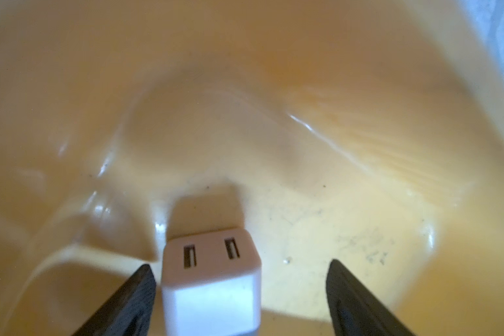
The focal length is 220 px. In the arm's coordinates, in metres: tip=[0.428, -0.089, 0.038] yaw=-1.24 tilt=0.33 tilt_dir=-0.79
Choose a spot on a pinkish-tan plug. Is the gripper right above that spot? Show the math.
Pinkish-tan plug: pixel (210, 285)
Spot straight below the gripper: (241, 268)
Offset right in the picture ≈ -0.015 m
Offset up in the picture ≈ 0.006 m (measured parallel to the ground, though from here the point appears below the landing spot)
Picture right, in the arm's axes = (cos(yaw), sin(yaw)) = (cos(-1.24), sin(-1.24)) = (0.325, -0.946)
Picture up, in the arm's axes = (-sin(yaw), cos(yaw)) = (0.946, 0.325)
Move = offset right × picture right + offset up × picture up = -0.015 × (0.325, -0.946) + 0.006 × (0.946, 0.325) = (0.001, 0.016) m
Goal = tip + move = (0.428, -0.089) + (0.001, 0.016) = (0.429, -0.073) m
Length of the move = √(0.001² + 0.016²) = 0.016 m
Lined up (within 0.02 m)? 0.016 < 0.02, so yes
